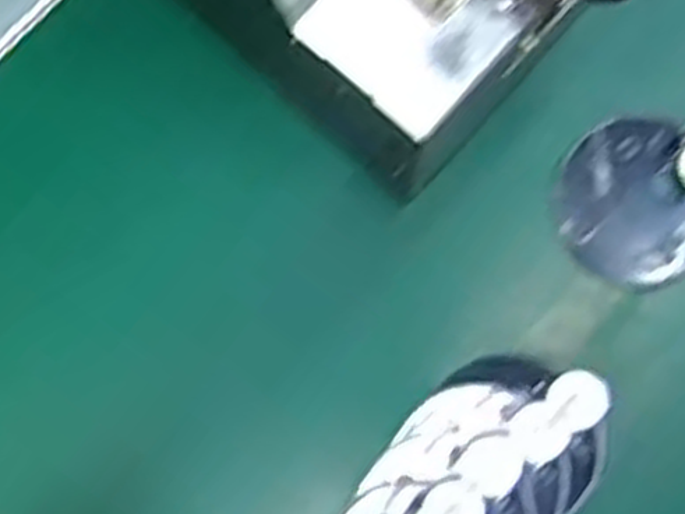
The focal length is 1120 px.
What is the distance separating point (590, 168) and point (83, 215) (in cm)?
19.3

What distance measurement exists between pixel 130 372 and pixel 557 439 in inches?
6.55

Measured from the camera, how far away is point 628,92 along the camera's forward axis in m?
0.413

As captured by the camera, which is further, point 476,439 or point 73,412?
point 73,412

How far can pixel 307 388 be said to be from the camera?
44.2 centimetres

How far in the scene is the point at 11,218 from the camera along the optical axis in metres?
0.431

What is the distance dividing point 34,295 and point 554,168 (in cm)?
20.3

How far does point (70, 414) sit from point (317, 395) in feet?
0.311

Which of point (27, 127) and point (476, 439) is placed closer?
point (476, 439)

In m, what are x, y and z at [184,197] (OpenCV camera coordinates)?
(-0.061, -0.023, 0.438)

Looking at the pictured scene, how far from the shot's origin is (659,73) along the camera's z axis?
1.357 ft

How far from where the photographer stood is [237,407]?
0.441 metres

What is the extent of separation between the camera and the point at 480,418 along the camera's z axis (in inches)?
15.38

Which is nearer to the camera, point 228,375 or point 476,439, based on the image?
point 476,439

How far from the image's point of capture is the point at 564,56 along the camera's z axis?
41.7 centimetres

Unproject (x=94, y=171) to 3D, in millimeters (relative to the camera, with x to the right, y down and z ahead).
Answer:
(-95, -33, 435)

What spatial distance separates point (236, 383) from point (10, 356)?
85 millimetres

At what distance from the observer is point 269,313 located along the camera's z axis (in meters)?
0.443

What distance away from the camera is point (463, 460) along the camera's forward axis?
1.269ft

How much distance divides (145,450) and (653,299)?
201mm

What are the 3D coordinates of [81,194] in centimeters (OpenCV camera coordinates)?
(-10.0, -2.4, 43.5)
